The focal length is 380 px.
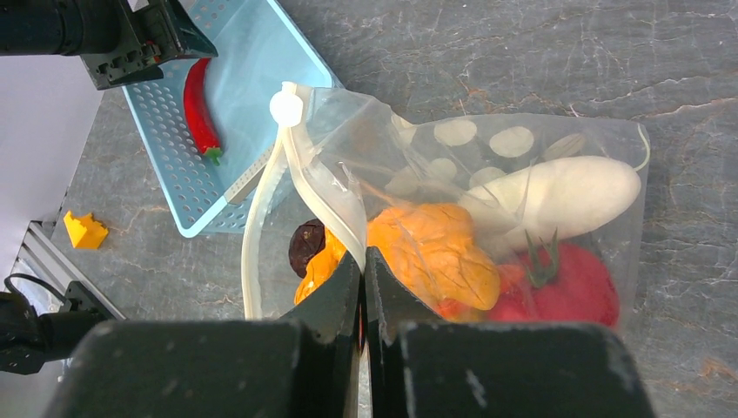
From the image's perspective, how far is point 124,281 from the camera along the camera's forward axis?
1.747ft

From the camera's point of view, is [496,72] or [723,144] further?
[496,72]

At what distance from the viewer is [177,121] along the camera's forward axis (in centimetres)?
47.6

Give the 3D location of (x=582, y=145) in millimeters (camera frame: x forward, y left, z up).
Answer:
(285, -164, 49)

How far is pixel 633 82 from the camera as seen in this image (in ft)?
0.91

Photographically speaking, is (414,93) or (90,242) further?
(90,242)

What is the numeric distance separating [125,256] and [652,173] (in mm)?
623

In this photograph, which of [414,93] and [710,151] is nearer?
[710,151]

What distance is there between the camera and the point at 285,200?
398 mm

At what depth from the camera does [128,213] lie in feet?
1.81

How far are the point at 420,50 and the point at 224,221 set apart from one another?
10.07 inches

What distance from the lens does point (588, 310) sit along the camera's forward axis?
236 millimetres

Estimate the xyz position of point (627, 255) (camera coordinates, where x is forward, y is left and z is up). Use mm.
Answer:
(261, -182, -32)

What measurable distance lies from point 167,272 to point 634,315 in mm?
504

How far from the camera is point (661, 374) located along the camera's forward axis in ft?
0.81

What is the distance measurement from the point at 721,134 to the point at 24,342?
69.8cm

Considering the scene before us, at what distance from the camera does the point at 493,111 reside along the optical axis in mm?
322

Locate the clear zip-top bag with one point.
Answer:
(487, 147)
